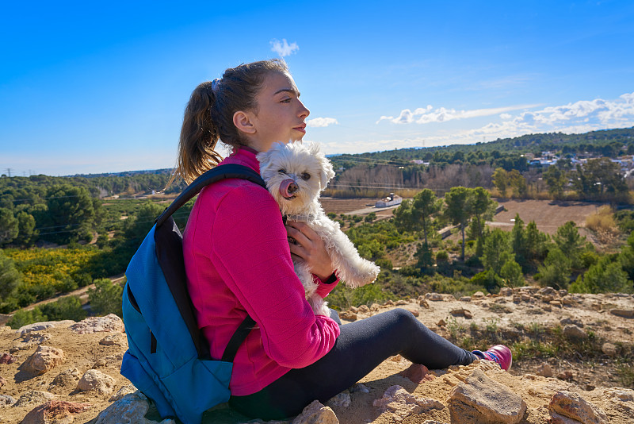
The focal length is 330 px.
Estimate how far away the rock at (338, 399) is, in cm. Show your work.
Edge pixels: (326, 405), (350, 393)
Real span ≈ 15.8 cm
Span in the image = sqrt((350 - 326)^2 + (405 - 393)^2) = 27 px
Depth = focal length * real span / span in the image = 330 * 15.8 / 27 = 193.1 cm
